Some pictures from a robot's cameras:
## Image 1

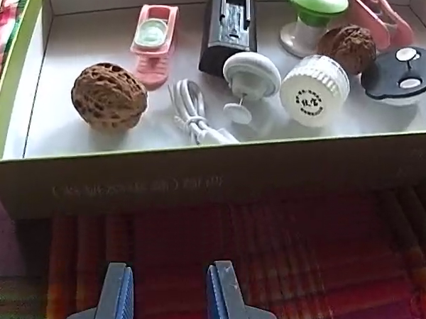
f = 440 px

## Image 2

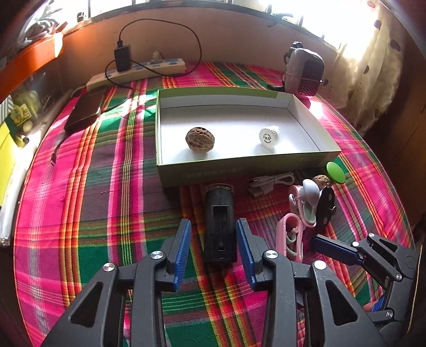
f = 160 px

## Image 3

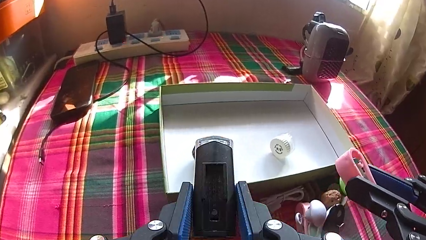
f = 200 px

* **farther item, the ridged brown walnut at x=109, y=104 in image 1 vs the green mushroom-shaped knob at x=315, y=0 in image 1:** the green mushroom-shaped knob
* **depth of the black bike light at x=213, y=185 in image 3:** 0.111 metres
